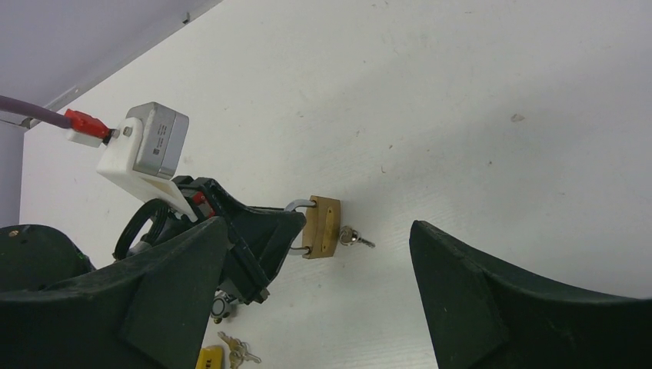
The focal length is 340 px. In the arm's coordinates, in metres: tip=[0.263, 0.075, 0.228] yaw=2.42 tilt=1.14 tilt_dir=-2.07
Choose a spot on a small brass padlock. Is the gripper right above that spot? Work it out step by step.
Small brass padlock: at (323, 226)
Where the gripper would land: (413, 242)
Gap right in the picture ~ -0.087 m
Gap up in the picture ~ 0.018 m
Picture right, in the arm's axes = (cos(yaw), sin(yaw)) = (cos(2.42), sin(2.42)) = (-0.751, 0.661)
Picture up, in the arm's axes = (-sin(yaw), cos(yaw)) = (-0.661, -0.751)
Move = gap right * picture right + gap up * picture up = -0.087 * (-0.751, 0.661) + 0.018 * (-0.661, -0.751) = (0.053, -0.071) m
Target = tip + move = (0.263, 0.075) + (0.053, -0.071) = (0.316, 0.004) m
Distance to move = sqrt(0.053**2 + (-0.071)**2) = 0.089 m
Lined up (within 0.02 m)? 0.089 >= 0.02, so no
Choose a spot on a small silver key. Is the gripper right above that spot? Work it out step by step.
Small silver key: at (356, 239)
Where the gripper would land: (413, 242)
Gap right in the picture ~ -0.063 m
Gap up in the picture ~ 0.005 m
Picture right, in the arm's axes = (cos(yaw), sin(yaw)) = (cos(2.42), sin(2.42)) = (-0.751, 0.661)
Picture up, in the arm's axes = (-sin(yaw), cos(yaw)) = (-0.661, -0.751)
Move = gap right * picture right + gap up * picture up = -0.063 * (-0.751, 0.661) + 0.005 * (-0.661, -0.751) = (0.044, -0.045) m
Target = tip + move = (0.263, 0.075) + (0.044, -0.045) = (0.307, 0.030) m
Distance to move = sqrt(0.044**2 + (-0.045)**2) = 0.063 m
Lined up (within 0.02 m)? 0.063 >= 0.02, so no
